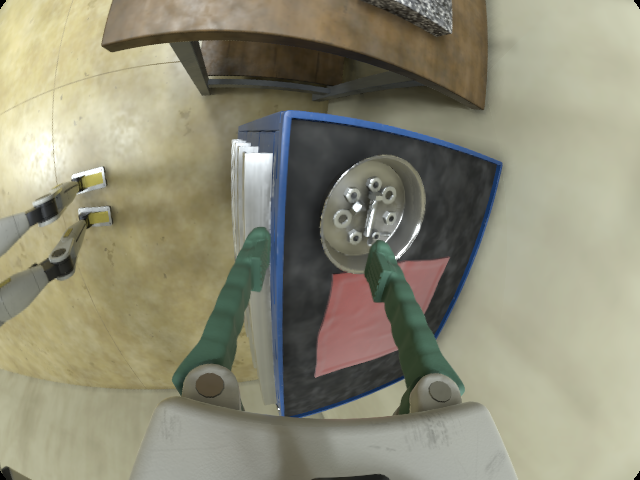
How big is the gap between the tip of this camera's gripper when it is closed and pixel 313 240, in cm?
12.2

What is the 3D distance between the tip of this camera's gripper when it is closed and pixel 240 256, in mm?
62

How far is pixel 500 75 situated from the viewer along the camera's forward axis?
326 mm

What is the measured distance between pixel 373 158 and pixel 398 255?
142 mm

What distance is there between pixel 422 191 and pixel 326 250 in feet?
0.48

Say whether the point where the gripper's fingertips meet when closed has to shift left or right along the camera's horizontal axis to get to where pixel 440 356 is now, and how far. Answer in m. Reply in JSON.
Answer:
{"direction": "right", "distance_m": 0.051}

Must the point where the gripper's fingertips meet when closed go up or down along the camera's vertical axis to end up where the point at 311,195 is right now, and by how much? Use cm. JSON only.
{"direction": "up", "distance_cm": 6.2}

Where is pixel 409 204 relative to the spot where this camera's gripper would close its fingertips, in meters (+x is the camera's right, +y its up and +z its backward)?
(0.123, 0.060, -0.131)

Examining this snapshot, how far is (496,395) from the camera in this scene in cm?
38.4

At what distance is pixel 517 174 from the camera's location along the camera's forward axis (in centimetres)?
35.6

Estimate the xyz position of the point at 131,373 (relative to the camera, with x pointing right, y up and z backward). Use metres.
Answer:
(-1.586, -1.123, -1.329)

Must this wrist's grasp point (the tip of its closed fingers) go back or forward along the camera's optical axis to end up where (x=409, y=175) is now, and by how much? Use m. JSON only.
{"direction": "forward", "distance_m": 0.097}

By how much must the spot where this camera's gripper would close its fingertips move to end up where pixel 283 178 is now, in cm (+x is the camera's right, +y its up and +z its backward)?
(-3.7, 7.5, -6.3)

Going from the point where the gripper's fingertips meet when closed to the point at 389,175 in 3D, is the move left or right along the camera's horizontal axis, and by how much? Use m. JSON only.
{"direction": "right", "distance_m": 0.088}

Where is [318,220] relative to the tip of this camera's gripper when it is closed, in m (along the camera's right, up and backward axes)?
(-0.001, 0.035, -0.112)

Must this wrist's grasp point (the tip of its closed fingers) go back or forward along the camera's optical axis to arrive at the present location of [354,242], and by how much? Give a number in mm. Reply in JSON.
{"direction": "forward", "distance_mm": 120}

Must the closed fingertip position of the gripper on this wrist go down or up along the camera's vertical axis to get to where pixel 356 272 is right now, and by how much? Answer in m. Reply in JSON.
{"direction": "down", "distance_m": 0.030}

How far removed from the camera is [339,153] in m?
0.26

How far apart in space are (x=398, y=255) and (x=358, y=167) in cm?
13.2

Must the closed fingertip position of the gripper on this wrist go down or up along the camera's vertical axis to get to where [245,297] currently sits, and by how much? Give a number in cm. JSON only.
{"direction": "down", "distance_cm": 2.0}
